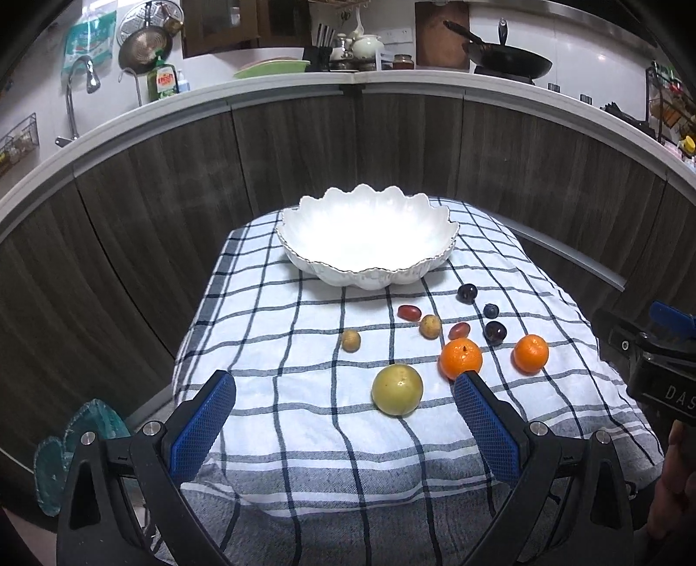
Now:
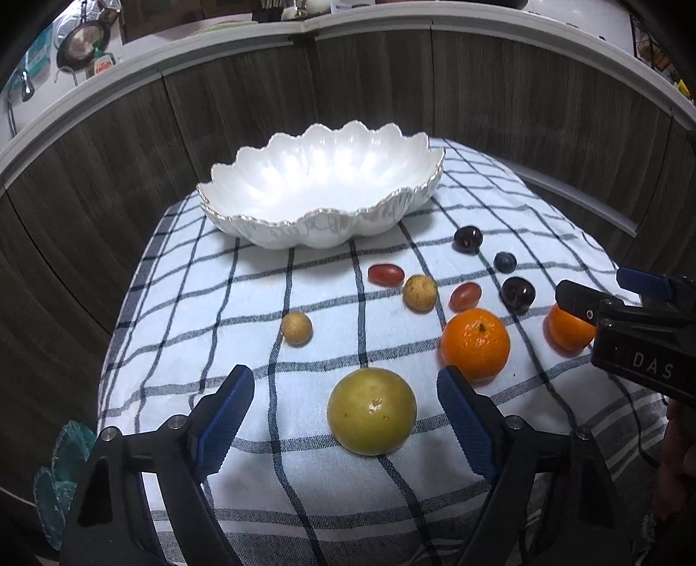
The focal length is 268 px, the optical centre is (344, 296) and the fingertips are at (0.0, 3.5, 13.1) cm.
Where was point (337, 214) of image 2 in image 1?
[385, 271]
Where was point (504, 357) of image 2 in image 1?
[477, 369]
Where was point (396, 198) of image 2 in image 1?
[423, 264]
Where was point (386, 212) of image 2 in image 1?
[415, 272]
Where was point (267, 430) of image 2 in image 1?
[329, 400]
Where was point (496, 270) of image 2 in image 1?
[484, 316]
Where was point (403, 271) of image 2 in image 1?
[421, 311]
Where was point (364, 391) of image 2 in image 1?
[397, 373]
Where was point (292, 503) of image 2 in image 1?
[345, 443]
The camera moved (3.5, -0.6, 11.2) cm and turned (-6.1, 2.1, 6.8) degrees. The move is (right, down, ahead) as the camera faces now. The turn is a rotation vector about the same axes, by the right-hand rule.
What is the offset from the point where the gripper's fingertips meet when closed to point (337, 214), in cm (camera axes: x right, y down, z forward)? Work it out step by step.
Same point in image 1: (385, 271)
Lens distortion: small
Corrected for the turn = (385, 271) rotated by (6.1, -2.1, -6.8) degrees = (371, 238)
Shift in x = 371 − 337 = 34 px
Pixels from centre = 371 − 344 = 27 px
Depth = (focal length × move right − pixels from centre × move ahead) / shift = (268 × 3.5 − 27 × 11.2) / 34 = (938 − 302.4) / 34 = 635.6 / 34 = 18.7 cm
Right of the camera ≈ -0.5 cm
Down from the camera ≈ -5.9 cm
From the fingertips = (right, down, depth) − fingertips = (-0.5, -5.9, 18.7) − (0.0, 3.5, 13.1) = (-0.5, -9.4, 5.6) cm
Between the fingers? no
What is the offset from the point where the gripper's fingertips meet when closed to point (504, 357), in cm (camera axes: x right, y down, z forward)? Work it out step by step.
Same point in image 1: (477, 369)
Lens distortion: noticeable, but triangulation still works here
Corrected for the turn = (477, 369) rotated by (6.1, -2.1, -6.8) degrees = (468, 323)
Shift in x = 468 − 504 = -36 px
Pixels from centre = 468 − 344 = 124 px
Depth = (focal length × move right − pixels from centre × move ahead) / shift = (268 × 3.5 − 124 × 11.2) / (-36) = (938 − 1388.8) / (-36) = -450.8 / (-36) = 12.5 cm
Right of the camera ≈ 8.7 cm
Down from the camera ≈ 3.4 cm
From the fingertips = (right, down, depth) − fingertips = (8.7, 3.4, 12.5) − (0.0, 3.5, 13.1) = (8.7, -0.1, -0.6) cm
Between the fingers? no
